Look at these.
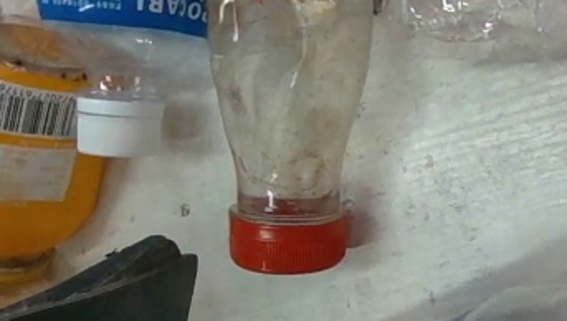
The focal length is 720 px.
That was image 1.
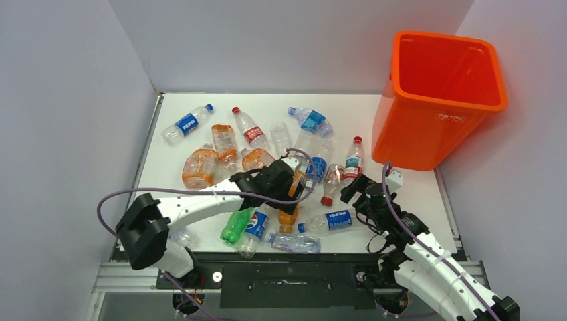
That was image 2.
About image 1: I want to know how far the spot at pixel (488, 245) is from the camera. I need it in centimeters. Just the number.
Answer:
23.0
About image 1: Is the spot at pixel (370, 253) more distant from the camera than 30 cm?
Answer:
no
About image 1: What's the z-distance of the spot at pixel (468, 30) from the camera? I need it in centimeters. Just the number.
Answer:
18.3
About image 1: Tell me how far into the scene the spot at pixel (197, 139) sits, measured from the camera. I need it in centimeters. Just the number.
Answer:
30.3
